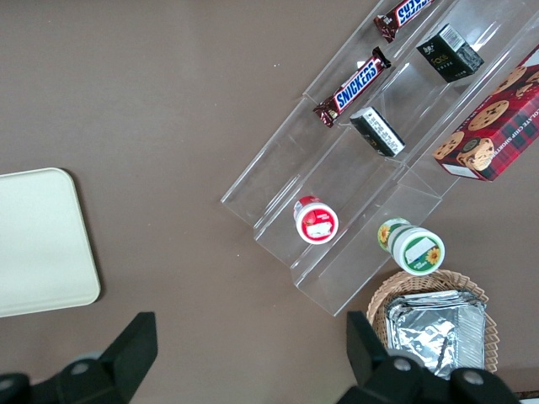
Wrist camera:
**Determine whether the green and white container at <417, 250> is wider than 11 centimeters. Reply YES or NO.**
NO

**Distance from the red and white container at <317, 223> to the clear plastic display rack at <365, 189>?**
I'd say 24.0 centimeters.

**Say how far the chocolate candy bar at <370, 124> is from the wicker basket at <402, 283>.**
Close to 35.0 centimeters.

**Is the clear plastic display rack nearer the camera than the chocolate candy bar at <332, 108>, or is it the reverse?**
The chocolate candy bar is closest.

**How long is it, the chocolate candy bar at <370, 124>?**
7.7 centimeters.

